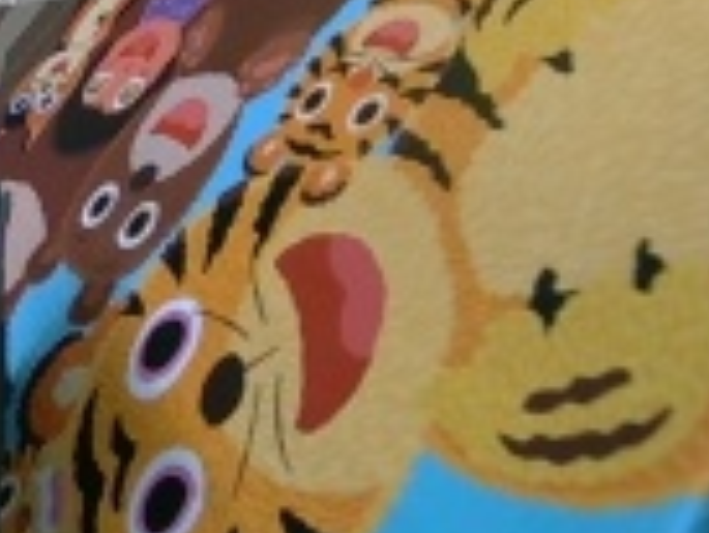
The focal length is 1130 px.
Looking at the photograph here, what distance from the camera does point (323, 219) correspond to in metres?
0.091

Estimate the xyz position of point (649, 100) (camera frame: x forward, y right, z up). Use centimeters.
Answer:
(7.8, 1.8, 1.1)

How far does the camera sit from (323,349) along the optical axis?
0.083 m

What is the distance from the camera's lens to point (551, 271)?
0.249 feet

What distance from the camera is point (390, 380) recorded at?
7.8cm

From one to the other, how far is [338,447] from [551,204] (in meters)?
0.021

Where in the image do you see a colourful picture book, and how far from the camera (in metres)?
(421,287), 0.081 metres

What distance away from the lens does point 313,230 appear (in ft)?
0.298

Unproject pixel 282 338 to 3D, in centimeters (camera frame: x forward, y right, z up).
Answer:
(8.6, -0.6, -0.5)

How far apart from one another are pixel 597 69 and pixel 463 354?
0.072 ft

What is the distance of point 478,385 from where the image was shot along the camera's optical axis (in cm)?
7.5

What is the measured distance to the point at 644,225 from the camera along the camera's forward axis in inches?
2.91

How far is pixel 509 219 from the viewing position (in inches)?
3.15
